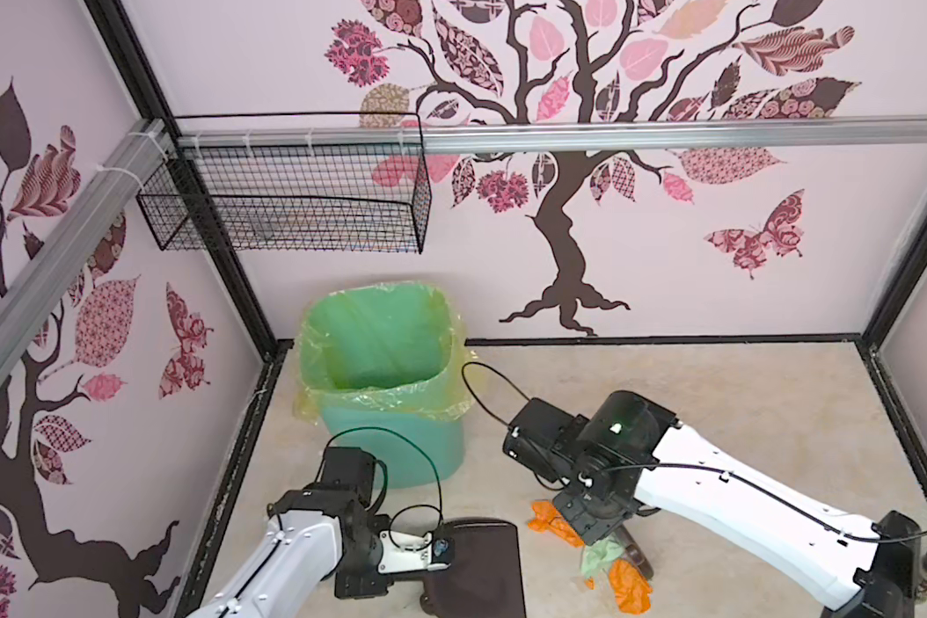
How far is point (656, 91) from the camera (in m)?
0.913
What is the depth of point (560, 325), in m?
1.252
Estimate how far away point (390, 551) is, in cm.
79.1
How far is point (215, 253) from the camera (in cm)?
106.1
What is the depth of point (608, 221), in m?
1.090
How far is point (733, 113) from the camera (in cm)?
94.7
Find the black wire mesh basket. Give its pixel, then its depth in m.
(311, 185), 0.964 m
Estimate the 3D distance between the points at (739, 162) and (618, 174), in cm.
19.0
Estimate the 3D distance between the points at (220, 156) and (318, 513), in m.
0.617
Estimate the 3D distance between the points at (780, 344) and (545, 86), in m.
0.662
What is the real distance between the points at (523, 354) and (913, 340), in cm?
72.8
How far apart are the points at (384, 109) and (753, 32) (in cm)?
51.9
